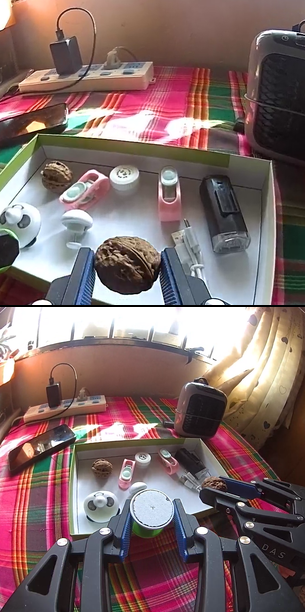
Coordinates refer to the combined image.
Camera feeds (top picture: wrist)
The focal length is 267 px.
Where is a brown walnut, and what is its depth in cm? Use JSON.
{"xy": [127, 264], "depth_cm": 10.5}
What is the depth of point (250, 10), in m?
0.37
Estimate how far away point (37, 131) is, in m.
0.34
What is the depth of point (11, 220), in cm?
21.0
